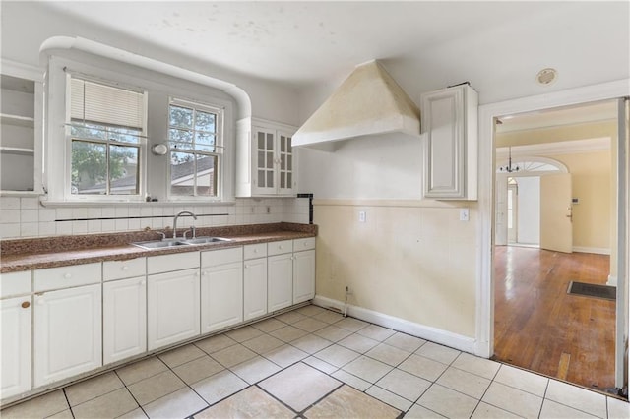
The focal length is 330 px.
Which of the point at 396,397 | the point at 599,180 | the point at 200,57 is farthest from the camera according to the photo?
the point at 599,180

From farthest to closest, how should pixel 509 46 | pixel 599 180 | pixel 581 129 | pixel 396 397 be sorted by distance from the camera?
1. pixel 599 180
2. pixel 581 129
3. pixel 509 46
4. pixel 396 397

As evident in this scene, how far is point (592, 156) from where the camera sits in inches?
329

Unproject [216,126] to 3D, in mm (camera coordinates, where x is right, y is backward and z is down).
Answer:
(-1193, -3943, -1003)

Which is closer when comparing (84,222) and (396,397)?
(396,397)

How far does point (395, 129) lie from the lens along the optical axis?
2.79m

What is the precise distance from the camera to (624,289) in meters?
2.29

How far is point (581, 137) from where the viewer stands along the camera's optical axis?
539 centimetres

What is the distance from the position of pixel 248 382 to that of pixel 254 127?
2762 mm

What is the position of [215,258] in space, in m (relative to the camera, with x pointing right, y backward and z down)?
(-0.98, -3.20, 0.48)

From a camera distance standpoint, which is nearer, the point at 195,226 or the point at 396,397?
the point at 396,397

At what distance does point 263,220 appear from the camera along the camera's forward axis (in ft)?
14.5

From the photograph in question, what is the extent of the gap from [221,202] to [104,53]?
5.97ft

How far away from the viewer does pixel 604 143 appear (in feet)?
25.6

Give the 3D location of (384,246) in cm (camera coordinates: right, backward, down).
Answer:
(76, -360, 41)

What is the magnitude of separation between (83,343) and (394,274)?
9.19 ft

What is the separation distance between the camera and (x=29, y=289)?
2174mm

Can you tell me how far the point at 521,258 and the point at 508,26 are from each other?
21.6 ft

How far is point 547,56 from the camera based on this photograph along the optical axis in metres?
2.55

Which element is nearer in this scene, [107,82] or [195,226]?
[107,82]

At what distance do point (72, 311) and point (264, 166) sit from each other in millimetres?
2415

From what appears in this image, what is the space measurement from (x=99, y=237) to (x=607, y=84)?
4.26 meters

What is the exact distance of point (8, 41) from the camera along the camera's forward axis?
7.72ft
